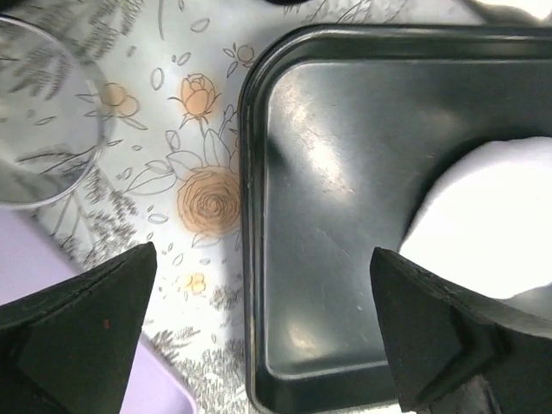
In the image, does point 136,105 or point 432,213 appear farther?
point 432,213

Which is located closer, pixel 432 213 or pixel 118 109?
pixel 118 109

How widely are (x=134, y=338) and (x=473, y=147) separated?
20.6cm

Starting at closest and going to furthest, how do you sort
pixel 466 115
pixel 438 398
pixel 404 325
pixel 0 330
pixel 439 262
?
pixel 0 330 < pixel 438 398 < pixel 404 325 < pixel 466 115 < pixel 439 262

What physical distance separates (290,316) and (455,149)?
143 millimetres

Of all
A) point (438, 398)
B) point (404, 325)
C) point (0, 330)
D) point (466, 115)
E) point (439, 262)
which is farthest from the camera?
point (439, 262)

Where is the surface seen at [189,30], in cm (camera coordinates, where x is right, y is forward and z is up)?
(-3.9, 16.7, 7.9)

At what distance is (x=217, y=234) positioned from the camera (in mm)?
209

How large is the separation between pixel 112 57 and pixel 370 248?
17.5cm

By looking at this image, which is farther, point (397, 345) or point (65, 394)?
point (397, 345)

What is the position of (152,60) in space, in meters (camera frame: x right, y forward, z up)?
(-0.056, 0.168, 0.067)

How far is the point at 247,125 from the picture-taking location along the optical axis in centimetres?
17.6

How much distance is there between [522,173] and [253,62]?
0.539ft

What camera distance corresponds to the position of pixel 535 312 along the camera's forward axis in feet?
0.948

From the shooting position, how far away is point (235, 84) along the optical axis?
18.0 cm

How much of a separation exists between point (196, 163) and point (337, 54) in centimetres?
8.8

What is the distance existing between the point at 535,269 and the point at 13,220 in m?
0.327

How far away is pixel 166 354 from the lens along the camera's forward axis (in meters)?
0.234

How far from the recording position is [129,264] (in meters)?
0.120

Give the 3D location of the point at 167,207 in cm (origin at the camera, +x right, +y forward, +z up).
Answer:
(-5.7, 19.6, 0.0)

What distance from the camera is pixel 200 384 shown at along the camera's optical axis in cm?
25.0

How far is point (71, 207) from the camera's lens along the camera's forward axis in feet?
0.610

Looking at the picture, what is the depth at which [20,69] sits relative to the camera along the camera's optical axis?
0.158m
